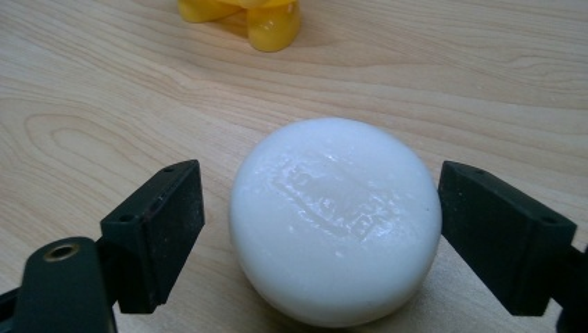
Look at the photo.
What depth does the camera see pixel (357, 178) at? 0.090 m
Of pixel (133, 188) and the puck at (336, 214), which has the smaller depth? the puck at (336, 214)
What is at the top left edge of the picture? It is a shiny yellow object with rounded legs, only partly in view.
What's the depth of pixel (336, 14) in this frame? 0.199 m
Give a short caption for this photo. Gripper around a round object
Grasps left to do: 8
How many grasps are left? 8 grasps
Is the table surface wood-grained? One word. Yes
